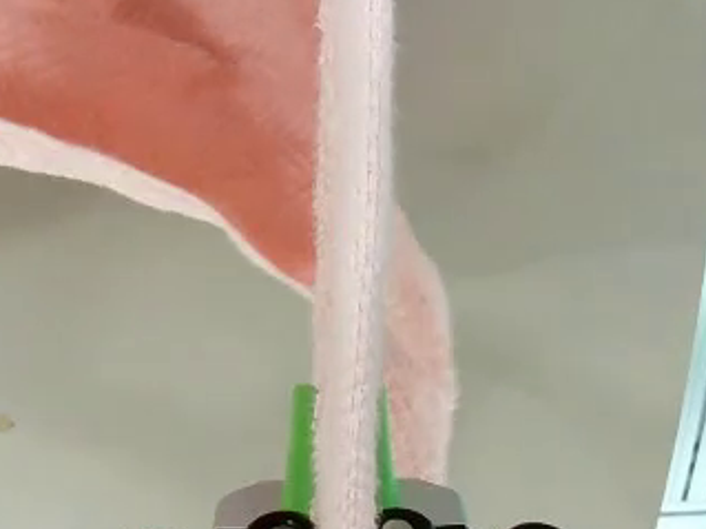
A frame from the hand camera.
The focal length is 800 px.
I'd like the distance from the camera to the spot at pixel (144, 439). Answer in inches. 21.9in.
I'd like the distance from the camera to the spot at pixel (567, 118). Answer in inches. 19.1in.
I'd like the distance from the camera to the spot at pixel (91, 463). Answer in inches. 22.2in.
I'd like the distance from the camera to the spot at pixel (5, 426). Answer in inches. 22.0in.
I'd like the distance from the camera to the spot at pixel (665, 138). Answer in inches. 19.2in.
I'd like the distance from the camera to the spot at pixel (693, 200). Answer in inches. 19.6in.
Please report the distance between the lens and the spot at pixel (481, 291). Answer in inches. 20.4in.
